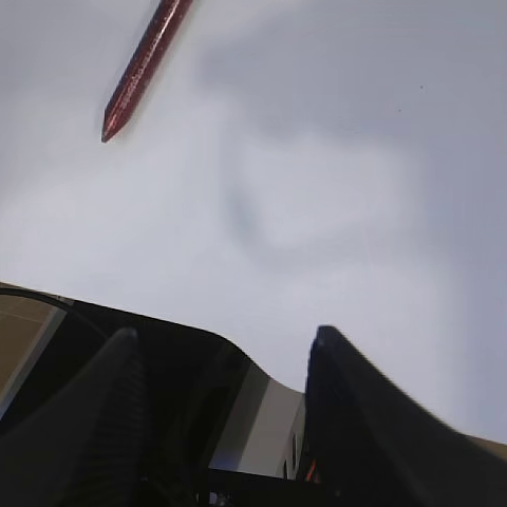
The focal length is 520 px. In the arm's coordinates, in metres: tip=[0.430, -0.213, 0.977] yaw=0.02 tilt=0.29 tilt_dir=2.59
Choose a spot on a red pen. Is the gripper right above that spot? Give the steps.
Red pen: pixel (167, 18)
Spot straight below the gripper: (293, 193)
Gap right in the picture ≈ -0.070 m
Gap up in the picture ≈ 0.093 m
Picture right, in the arm's axes = (cos(yaw), sin(yaw)) = (cos(0.02), sin(0.02)) = (1.000, 0.020)
Picture up, in the arm's axes = (-sin(yaw), cos(yaw)) = (-0.020, 1.000)
Move = gap right × picture right + gap up × picture up = -0.070 × (1.000, 0.020) + 0.093 × (-0.020, 1.000) = (-0.072, 0.092) m
Target = tip + move = (0.430, -0.213) + (-0.072, 0.092) = (0.358, -0.121) m
Distance to move = √((-0.072)² + 0.092²) = 0.117 m
Lined up (within 0.02 m)? 0.117 ≥ 0.02, so no
